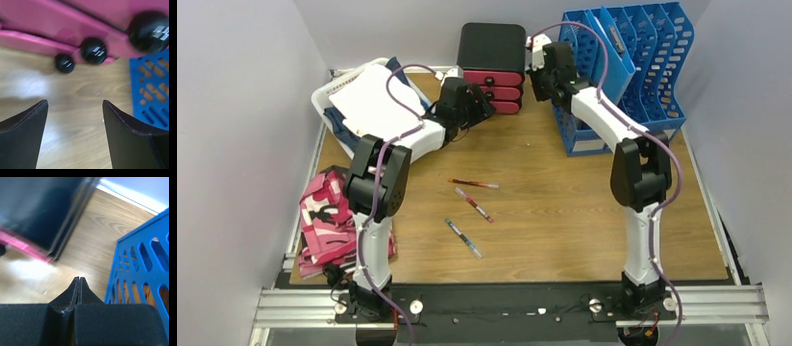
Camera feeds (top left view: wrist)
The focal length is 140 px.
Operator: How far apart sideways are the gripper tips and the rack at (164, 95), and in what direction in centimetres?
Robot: It's 18 centimetres right.
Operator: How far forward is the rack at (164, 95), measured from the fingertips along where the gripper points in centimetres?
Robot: Close to 9 centimetres.
